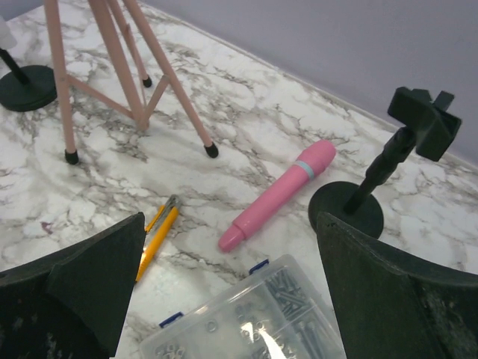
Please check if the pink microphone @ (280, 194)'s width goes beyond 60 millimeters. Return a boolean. False
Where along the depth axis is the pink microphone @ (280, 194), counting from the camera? About 16.5 inches.
